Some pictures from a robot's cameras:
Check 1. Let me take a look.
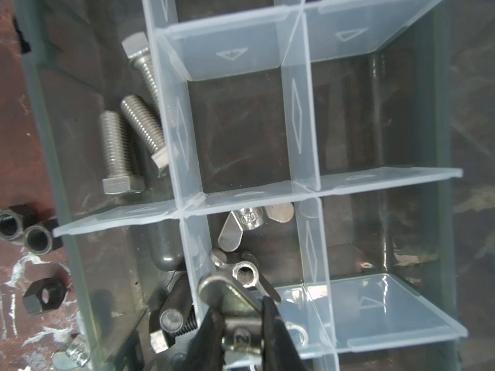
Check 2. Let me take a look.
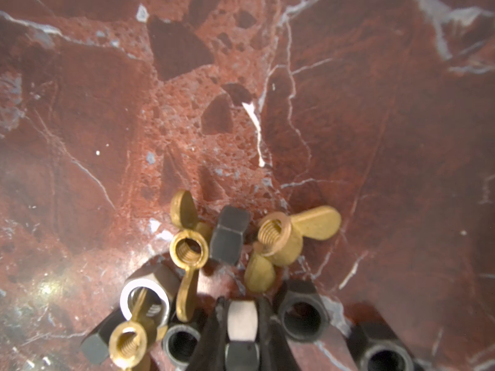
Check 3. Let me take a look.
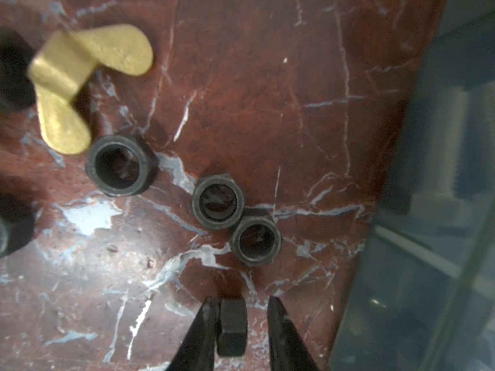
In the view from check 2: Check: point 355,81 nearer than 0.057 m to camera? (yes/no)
no
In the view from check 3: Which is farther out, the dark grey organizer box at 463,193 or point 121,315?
point 121,315
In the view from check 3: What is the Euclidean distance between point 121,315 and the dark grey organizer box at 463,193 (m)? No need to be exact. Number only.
0.14
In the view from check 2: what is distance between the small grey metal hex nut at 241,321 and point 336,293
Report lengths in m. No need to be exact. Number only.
0.05
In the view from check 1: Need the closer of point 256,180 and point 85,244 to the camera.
point 85,244
